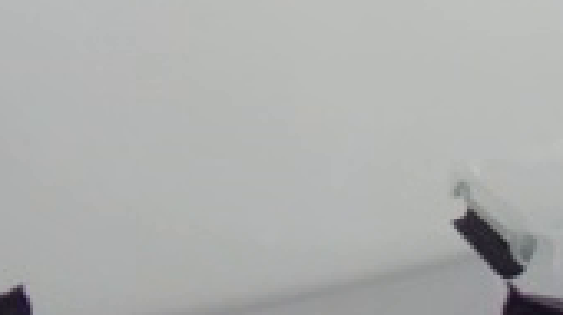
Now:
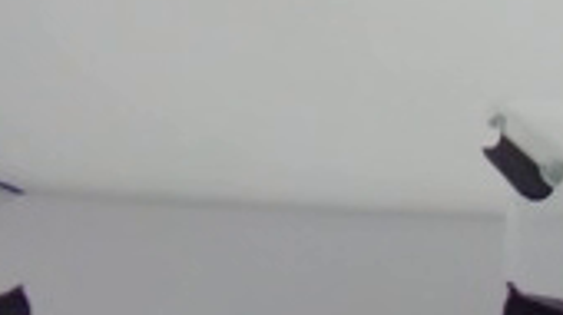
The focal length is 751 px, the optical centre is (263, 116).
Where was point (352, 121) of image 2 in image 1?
[325, 192]
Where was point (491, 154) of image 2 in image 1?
[461, 226]
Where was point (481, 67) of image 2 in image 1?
[439, 106]
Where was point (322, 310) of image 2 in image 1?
out of view
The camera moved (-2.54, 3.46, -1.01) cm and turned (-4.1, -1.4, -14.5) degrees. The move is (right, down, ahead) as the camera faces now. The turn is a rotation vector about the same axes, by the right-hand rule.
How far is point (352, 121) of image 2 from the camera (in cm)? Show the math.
Same point in image 1: (325, 192)
Lens distortion: small
With the camera's turn undone = (325, 192) rotated by (4.1, 1.4, 14.5) degrees = (329, 154)
Disparity in y = 154 - 121 = 33 px
Pixels from centre = 154 - 116 = 38 px
Depth = (focal length × move down - pixels from centre × move ahead) / disparity = (751 × 3.46 - 38 × (-1.01)) / 33 = (2598.46 - (-38.38)) / 33 = 2636.84 / 33 = 79.9 cm
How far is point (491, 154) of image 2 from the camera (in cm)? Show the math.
Same point in image 1: (461, 226)
Lens distortion: too large to triangulate
Depth ≈ 41.0 cm
